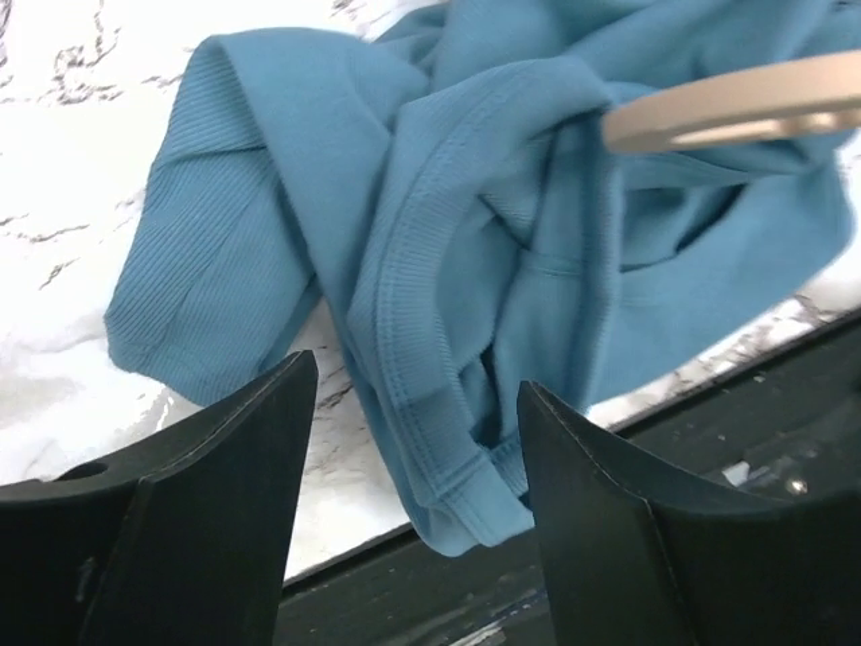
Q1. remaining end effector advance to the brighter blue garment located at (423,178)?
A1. 0.049 m

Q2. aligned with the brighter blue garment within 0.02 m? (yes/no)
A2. no

